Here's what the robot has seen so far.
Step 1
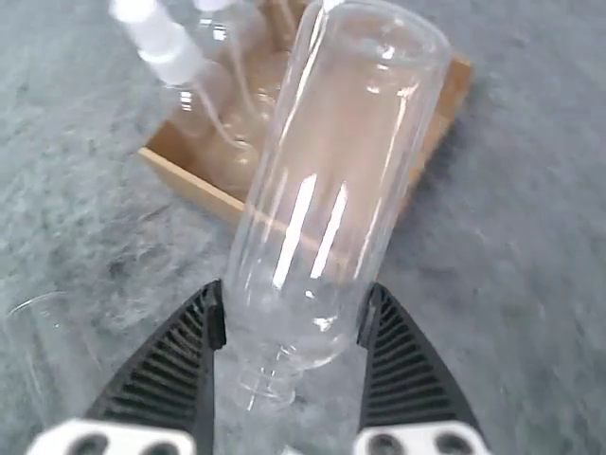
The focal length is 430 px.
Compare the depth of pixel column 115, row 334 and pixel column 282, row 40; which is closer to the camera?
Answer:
It's pixel column 115, row 334.
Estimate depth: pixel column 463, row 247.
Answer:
About 11.2 inches from the camera.
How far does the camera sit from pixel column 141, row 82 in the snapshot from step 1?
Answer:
The camera is 14.2 inches from pixel column 141, row 82 in the snapshot from step 1.
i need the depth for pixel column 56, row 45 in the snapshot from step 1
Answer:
I'd say 15.3 inches.
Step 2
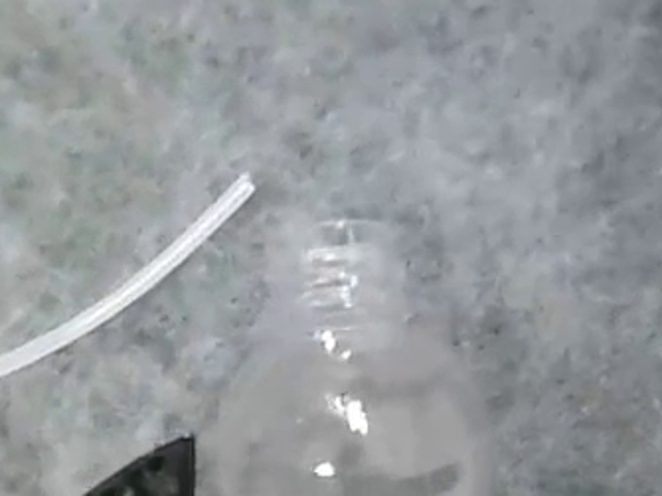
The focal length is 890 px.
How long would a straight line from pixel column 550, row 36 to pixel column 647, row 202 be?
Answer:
Just about 1.3 inches.
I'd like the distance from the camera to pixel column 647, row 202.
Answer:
About 6.3 inches.
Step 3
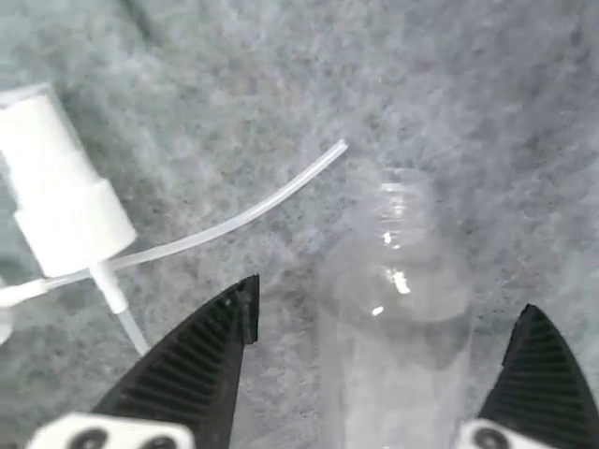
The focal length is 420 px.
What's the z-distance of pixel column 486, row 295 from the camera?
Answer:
Pixel column 486, row 295 sits about 5.9 inches away.
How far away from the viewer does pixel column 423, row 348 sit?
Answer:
I'd say 5.8 inches.
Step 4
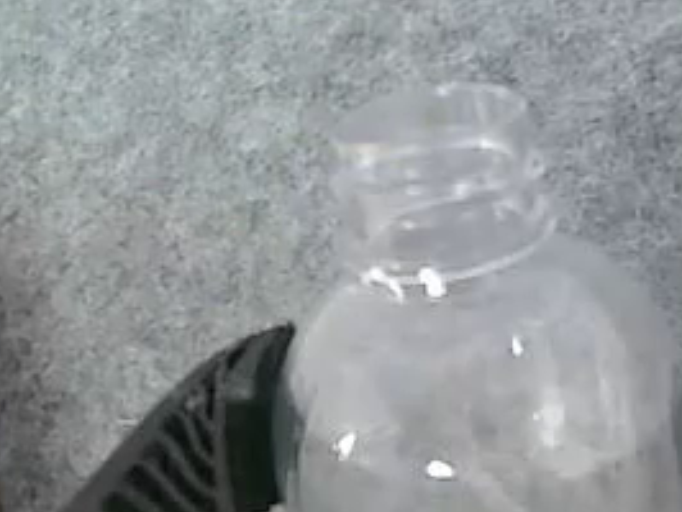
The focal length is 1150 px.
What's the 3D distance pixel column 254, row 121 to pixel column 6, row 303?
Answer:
I'd say 3.0 inches.
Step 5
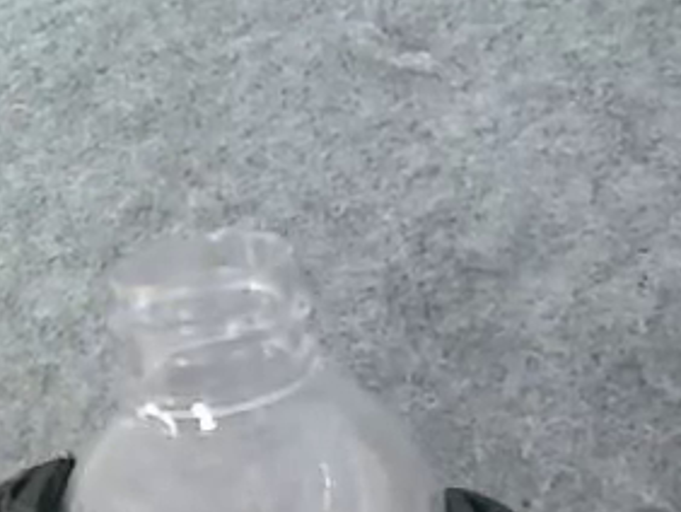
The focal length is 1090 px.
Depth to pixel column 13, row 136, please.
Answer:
Maybe 12.1 inches.
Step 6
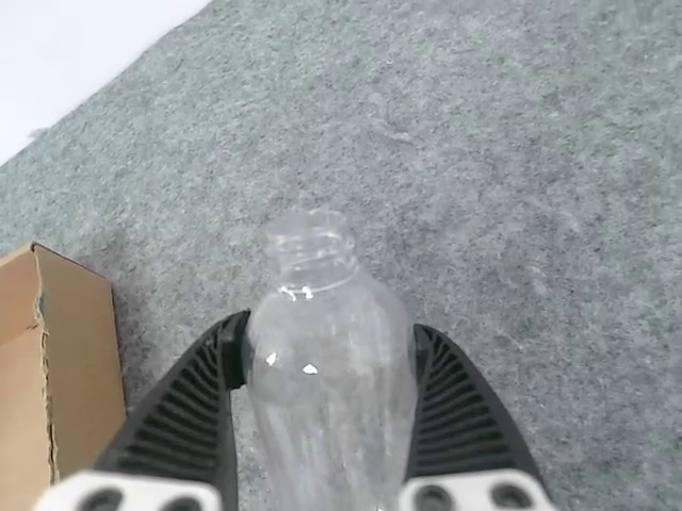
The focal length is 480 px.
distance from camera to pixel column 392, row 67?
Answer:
It's about 11.6 inches away.
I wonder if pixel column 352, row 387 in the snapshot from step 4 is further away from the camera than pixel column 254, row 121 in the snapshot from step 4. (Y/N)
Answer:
N
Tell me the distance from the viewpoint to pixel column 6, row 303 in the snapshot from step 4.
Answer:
Estimated at 12.0 inches.
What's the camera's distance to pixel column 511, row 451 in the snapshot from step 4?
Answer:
Its depth is about 5.1 inches.
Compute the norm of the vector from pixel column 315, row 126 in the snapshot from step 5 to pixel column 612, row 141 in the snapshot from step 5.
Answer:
Estimated: 2.9 inches.
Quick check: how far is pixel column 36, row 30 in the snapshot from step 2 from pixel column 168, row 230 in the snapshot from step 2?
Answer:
Estimated: 1.4 inches.
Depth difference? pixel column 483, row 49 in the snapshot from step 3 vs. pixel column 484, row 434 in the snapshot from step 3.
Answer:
Approximately 1.8 inches.
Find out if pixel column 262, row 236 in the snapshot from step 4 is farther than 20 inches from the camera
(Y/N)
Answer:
N
